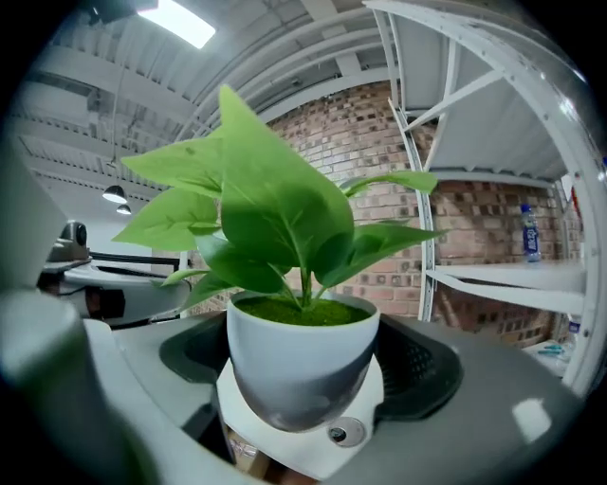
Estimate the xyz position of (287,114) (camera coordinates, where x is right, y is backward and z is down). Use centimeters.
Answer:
(-15.2, -104.4, -116.0)

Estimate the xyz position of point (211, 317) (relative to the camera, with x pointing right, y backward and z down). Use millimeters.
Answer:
(-52, -67, 43)

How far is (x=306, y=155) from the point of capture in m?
0.87

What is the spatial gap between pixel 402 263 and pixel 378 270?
108 mm

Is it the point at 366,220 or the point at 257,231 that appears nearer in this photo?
the point at 257,231

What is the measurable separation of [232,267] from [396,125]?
3.394ft

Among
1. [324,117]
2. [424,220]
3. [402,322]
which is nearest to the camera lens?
[402,322]

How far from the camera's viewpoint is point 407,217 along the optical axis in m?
0.56

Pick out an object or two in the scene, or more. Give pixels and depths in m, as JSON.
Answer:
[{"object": "potted plant", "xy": [302, 365], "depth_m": 0.050}]

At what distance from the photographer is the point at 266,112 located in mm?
1228

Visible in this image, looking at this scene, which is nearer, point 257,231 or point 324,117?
point 257,231

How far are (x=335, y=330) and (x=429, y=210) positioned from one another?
26.43 inches

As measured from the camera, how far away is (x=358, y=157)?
699mm

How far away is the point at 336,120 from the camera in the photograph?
31.37 inches

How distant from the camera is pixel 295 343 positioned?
0.05 meters

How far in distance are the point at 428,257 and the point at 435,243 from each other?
3.97 inches

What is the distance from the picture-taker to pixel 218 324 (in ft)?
0.21

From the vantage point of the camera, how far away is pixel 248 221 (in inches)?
2.56
